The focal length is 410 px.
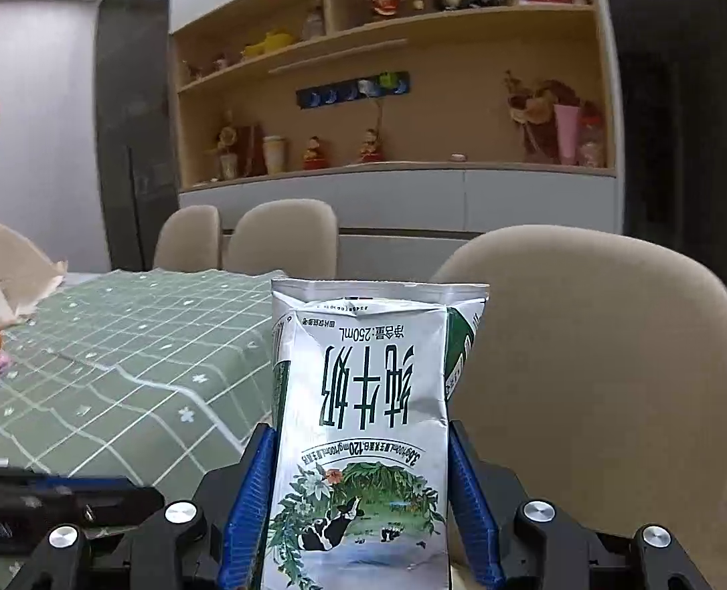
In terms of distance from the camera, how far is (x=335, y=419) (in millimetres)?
112

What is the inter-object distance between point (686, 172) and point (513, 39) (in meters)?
0.933

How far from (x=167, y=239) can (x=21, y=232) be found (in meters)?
1.133

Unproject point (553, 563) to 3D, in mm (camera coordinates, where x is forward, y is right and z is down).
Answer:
(57, 34, 47)

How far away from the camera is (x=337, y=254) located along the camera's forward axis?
39.69 inches

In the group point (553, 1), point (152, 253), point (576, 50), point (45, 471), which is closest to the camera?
point (45, 471)

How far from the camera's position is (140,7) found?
1.570 m

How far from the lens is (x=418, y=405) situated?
11.3cm

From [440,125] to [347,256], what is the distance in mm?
565

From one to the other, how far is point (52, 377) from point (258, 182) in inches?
47.38

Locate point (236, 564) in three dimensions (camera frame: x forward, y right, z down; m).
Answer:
(0.067, -0.025, 0.053)

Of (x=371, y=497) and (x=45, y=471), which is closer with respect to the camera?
(x=371, y=497)

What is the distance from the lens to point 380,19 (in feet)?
3.721

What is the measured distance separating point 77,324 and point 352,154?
1.214 meters

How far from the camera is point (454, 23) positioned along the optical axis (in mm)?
1049

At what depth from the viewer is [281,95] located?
161.4 centimetres

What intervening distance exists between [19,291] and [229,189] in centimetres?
92.4

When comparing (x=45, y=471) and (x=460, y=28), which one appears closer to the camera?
(x=45, y=471)

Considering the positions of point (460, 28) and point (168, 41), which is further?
point (168, 41)

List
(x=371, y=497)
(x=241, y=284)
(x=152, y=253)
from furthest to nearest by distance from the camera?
(x=152, y=253) → (x=241, y=284) → (x=371, y=497)

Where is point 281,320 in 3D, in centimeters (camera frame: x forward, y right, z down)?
(13.1, -2.6, 0.8)

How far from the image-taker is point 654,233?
4.598 ft

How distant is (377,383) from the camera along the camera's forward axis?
4.61 inches
